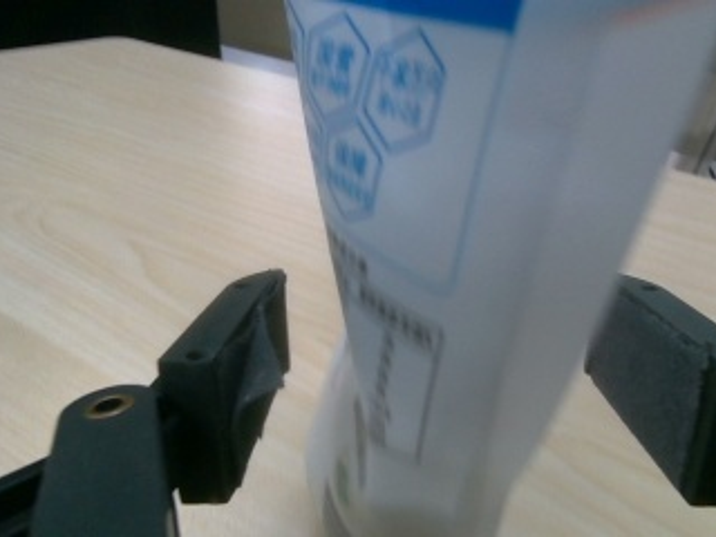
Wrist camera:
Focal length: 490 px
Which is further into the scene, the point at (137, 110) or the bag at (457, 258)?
The point at (137, 110)
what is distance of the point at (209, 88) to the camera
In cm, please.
51.1 cm
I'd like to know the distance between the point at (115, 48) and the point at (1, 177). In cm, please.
35.5 cm
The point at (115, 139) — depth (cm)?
39.7 cm
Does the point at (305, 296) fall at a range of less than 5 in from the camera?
No
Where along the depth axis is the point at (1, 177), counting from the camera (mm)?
338 mm
